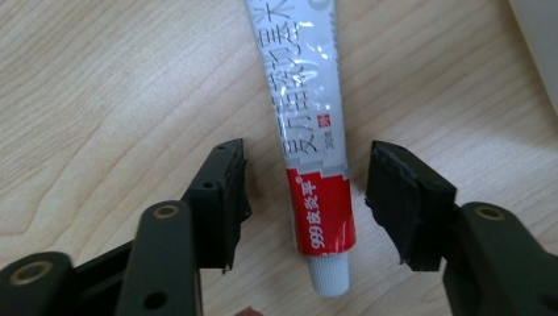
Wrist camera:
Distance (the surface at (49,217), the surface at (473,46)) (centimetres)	16.7
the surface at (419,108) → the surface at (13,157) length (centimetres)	14.9
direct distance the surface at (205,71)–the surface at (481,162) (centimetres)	10.3
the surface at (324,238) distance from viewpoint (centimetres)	9.0
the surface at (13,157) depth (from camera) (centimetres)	10.6
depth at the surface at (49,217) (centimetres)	11.2
